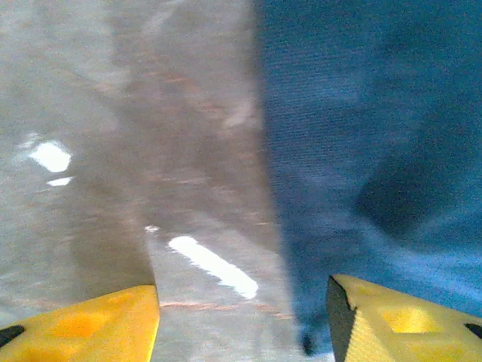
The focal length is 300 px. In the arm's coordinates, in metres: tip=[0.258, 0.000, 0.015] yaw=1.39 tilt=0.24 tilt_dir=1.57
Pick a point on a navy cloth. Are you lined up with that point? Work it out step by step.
Navy cloth: at (372, 92)
Going straight down, the gripper lands at: (237, 281)
Gap right in the picture ≈ 0.035 m
Gap up in the picture ≈ 0.059 m
Picture right, in the arm's axes = (cos(yaw), sin(yaw)) = (cos(1.39), sin(1.39)) = (0.180, 0.984)
Picture up, in the arm's axes = (-sin(yaw), cos(yaw)) = (-0.984, 0.180)
Move = gap right × picture right + gap up × picture up = 0.035 × (0.180, 0.984) + 0.059 × (-0.984, 0.180) = (-0.052, 0.045) m
Target = tip + move = (0.258, 0.000) + (-0.052, 0.045) = (0.206, 0.045) m
Distance to move = √((-0.052)² + 0.045²) = 0.069 m
Lined up (within 0.02 m)? 0.069 ≥ 0.02, so no
